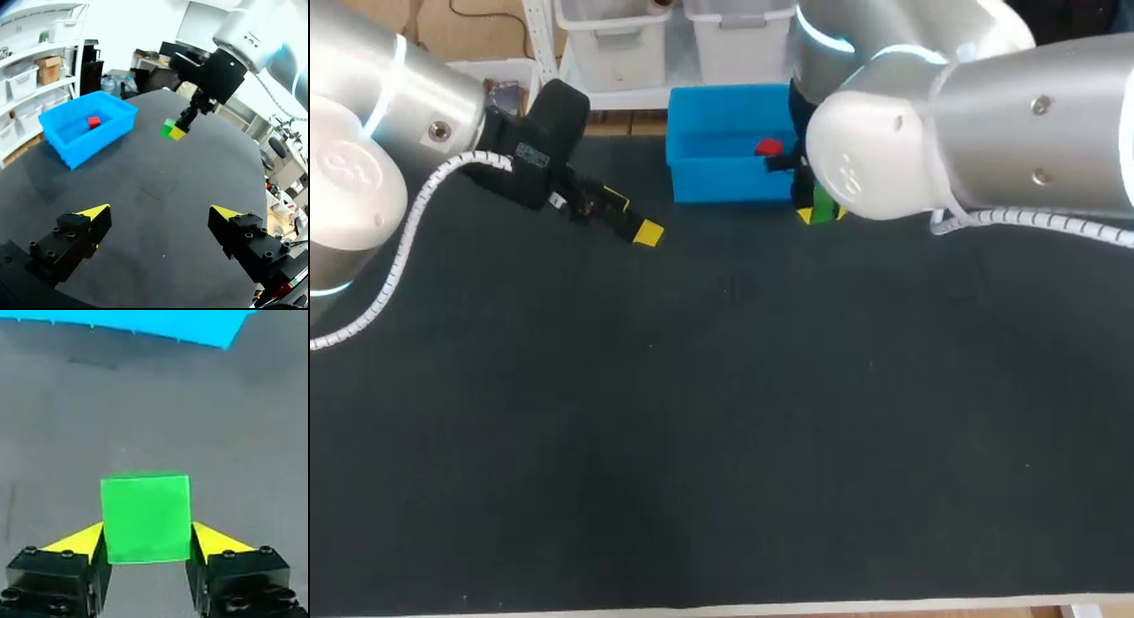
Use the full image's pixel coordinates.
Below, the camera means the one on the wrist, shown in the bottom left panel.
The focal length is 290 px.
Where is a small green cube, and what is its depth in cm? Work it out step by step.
Location: (144, 514)
Edge pixels: (103, 521), (191, 516)
Apparent size = √((191 - 103)² + (521 - 516)²) = 88 px
Actual size ≈ 3.3 cm
Distance = focal length · actual size / apparent size = 290 · 3.3 / 88 = 10.9 cm
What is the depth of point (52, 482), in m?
0.192
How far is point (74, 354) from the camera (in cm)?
20.9
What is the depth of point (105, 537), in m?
0.098
